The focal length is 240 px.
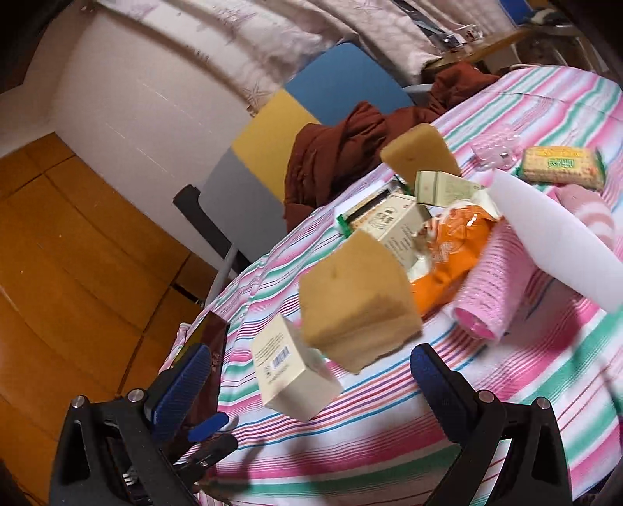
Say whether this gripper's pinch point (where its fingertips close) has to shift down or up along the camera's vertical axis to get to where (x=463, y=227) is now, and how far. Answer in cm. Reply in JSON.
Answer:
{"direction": "up", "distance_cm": 6.6}

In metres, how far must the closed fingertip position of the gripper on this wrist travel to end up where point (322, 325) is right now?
0.02

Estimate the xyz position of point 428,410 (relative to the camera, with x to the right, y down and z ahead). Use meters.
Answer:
(0.076, 0.090, 0.123)

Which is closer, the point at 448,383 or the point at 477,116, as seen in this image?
the point at 448,383

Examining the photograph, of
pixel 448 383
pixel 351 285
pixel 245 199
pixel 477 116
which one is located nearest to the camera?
pixel 448 383

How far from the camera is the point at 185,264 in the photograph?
1502 millimetres

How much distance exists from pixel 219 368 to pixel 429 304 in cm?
36.5

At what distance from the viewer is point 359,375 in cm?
18.5

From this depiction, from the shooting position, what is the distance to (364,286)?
0.464 ft

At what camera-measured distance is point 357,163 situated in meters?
0.41

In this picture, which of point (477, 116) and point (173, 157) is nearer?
point (477, 116)

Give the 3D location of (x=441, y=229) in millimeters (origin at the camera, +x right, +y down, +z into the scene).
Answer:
(90, -30, 145)

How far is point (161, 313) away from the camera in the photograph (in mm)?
1171

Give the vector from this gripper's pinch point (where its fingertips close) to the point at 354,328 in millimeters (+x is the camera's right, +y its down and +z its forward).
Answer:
(27, -1, 18)

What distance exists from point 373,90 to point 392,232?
0.89 metres

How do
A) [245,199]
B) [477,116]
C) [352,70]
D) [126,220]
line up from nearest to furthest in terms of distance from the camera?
1. [477,116]
2. [352,70]
3. [245,199]
4. [126,220]

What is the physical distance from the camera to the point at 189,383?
0.08 m

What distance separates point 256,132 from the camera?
0.92 meters

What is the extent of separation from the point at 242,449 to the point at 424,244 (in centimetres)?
28.6

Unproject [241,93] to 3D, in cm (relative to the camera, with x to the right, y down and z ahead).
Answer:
(-33.9, -88.9, 90.6)

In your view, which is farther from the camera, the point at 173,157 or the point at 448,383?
the point at 173,157

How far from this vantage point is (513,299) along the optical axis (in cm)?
8.7

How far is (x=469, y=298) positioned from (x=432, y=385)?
1.99 inches

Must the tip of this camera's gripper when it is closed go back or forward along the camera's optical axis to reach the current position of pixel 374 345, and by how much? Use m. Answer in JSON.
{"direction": "forward", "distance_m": 0.032}

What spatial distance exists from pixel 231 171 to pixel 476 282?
1.15m

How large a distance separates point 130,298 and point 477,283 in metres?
1.45

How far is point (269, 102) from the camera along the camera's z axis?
850 millimetres
